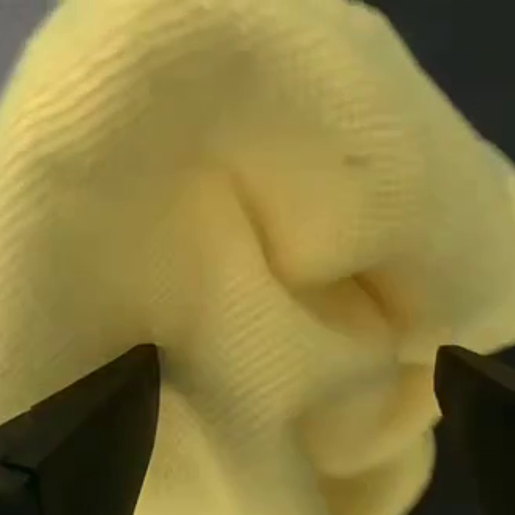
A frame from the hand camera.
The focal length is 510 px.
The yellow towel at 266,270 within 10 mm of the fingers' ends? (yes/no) No.
